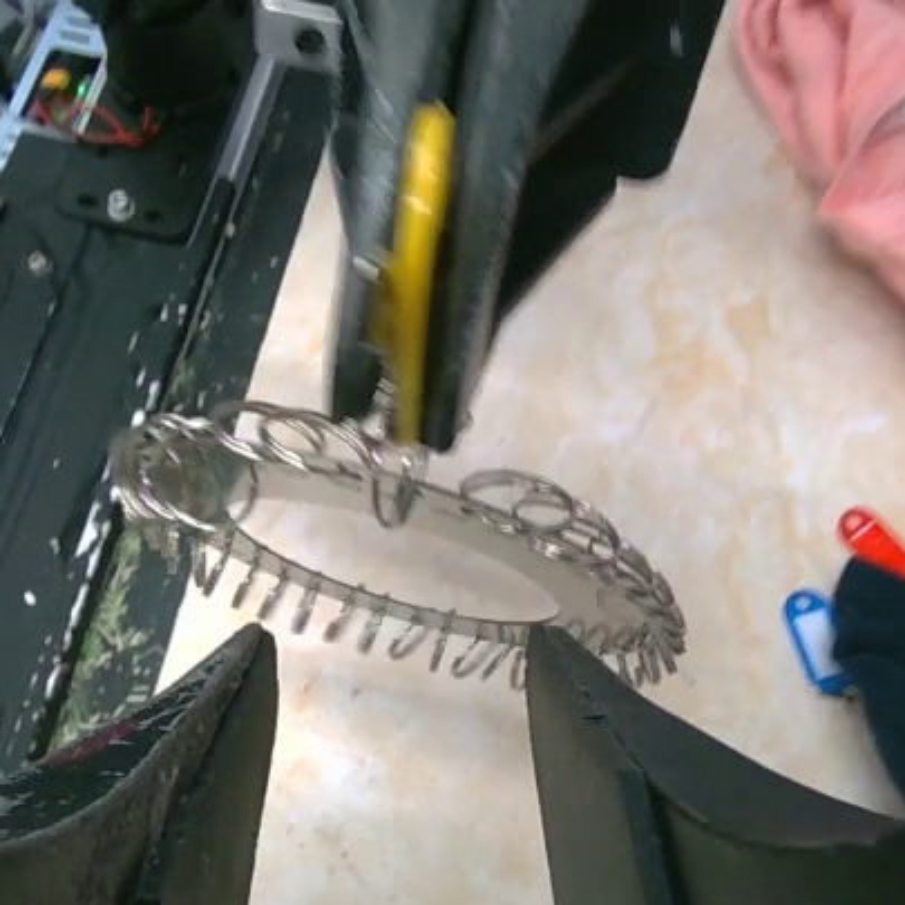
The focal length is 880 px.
Operator: Which horizontal direction in the frame should the gripper slide to get away from the red-tagged key seen at (x=872, y=541)?
Robot: Left.
Operator: Getting the yellow-tagged key seen at (x=407, y=282) to the red-tagged key seen at (x=872, y=541) means moving it which way on screen, right or left?
Robot: Right.
Operator: Along the camera's depth axis, is the red-tagged key seen at (x=872, y=541) farther or closer than the yellow-tagged key seen at (x=407, y=282)?
Robot: Farther.
Operator: Given the yellow-tagged key seen at (x=407, y=282), is the red-tagged key seen at (x=872, y=541) down or up from it in the picture?
Robot: Down.
